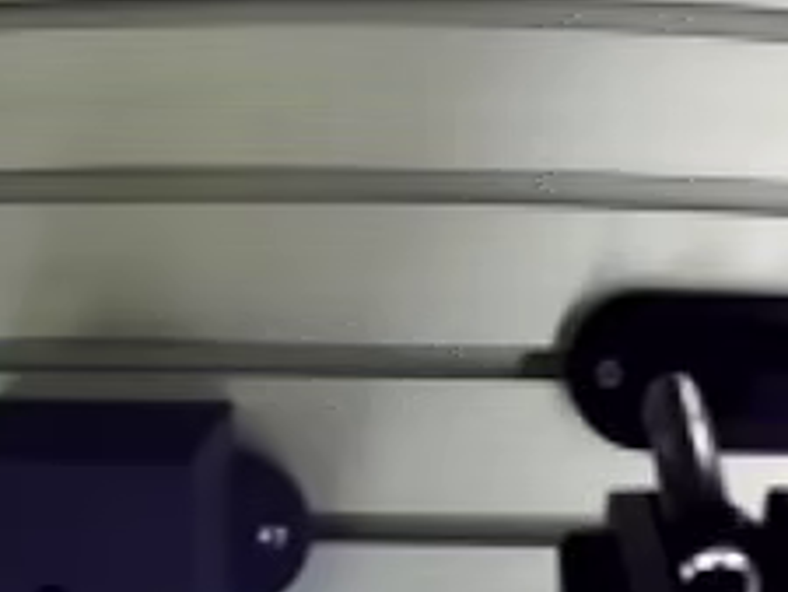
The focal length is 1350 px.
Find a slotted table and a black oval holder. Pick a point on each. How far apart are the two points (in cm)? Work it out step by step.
Slotted table: pixel (401, 99), depth ≈ 36.6 cm
Black oval holder: pixel (747, 369), depth ≈ 36.9 cm
Difference across the image ≈ 12.2 cm
Depth difference = 36.9 - 36.6 = 0.3 cm
Total distance = √(difference across the image² + depth difference²) = √(12.2² + 0.3²) = 12.2 cm
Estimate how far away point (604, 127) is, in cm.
36.9
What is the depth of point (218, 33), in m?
0.36
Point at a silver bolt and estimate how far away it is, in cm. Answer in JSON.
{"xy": [688, 460], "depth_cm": 19.0}
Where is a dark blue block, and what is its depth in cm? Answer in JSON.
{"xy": [64, 569], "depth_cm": 32.2}
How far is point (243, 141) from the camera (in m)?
0.37
